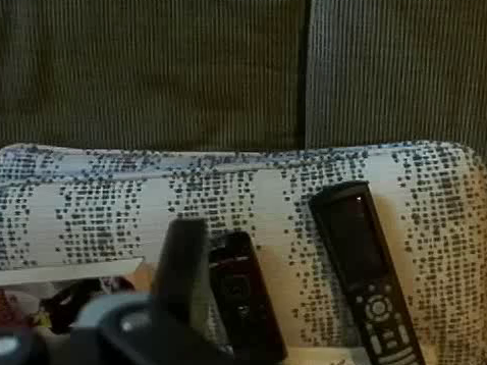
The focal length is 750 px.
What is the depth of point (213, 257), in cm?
74.6
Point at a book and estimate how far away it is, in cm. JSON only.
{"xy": [51, 298], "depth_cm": 76.8}
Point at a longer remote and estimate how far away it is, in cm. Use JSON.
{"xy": [372, 288], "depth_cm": 74.1}
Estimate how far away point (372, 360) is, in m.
0.744
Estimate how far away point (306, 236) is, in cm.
75.5
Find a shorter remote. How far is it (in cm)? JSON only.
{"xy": [247, 293], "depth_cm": 74.8}
